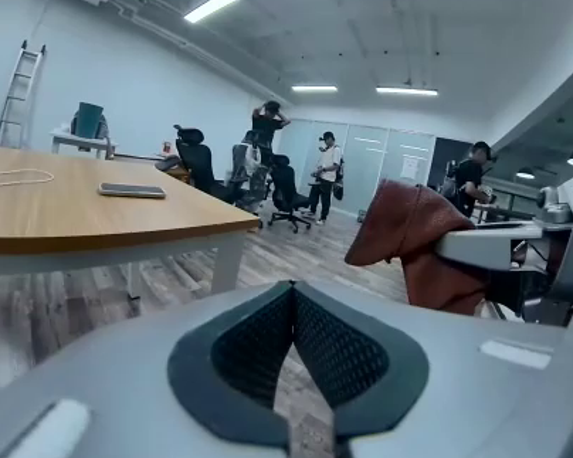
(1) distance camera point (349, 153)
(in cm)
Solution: 509.4 centimeters.
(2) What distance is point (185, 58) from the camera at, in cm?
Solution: 323.5 centimeters.
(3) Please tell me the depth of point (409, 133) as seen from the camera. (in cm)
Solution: 425.9 centimeters.
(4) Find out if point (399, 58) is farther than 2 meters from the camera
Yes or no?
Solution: Yes.
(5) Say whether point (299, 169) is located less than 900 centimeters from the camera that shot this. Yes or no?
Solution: Yes.
